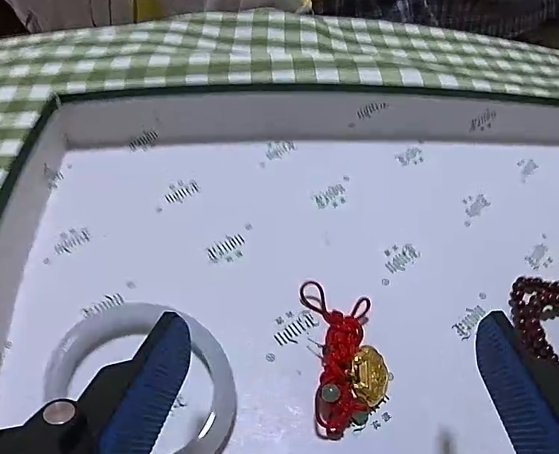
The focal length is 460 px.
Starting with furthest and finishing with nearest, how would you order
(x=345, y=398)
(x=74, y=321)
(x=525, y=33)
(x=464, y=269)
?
(x=525, y=33) > (x=464, y=269) > (x=74, y=321) > (x=345, y=398)

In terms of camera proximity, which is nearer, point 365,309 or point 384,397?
point 384,397

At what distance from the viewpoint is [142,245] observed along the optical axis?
0.195 m

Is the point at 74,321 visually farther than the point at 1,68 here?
No

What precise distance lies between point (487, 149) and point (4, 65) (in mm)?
356

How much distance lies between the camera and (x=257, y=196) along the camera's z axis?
218 millimetres

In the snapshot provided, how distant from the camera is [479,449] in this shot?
13.6 centimetres

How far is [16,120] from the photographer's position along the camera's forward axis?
260 mm

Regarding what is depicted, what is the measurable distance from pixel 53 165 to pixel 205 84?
0.091 meters

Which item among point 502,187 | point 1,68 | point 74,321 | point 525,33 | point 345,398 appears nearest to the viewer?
point 345,398

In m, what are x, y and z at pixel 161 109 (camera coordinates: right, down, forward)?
(-0.063, -0.061, 0.230)

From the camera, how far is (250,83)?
0.754 ft

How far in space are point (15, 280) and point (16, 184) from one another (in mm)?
42

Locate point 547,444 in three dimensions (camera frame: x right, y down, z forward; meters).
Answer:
(0.047, 0.041, 0.067)

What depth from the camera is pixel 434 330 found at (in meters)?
0.170

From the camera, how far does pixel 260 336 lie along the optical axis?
0.168m

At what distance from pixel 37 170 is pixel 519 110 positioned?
27.2 centimetres

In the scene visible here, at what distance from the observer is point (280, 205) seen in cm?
21.5

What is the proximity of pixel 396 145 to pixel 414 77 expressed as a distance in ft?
0.223

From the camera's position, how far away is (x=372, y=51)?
1.244 ft

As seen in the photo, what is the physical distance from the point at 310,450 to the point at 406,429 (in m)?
0.034

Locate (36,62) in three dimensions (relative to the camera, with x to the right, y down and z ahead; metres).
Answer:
(-0.190, -0.122, 0.301)

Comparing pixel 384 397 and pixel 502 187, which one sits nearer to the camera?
pixel 384 397
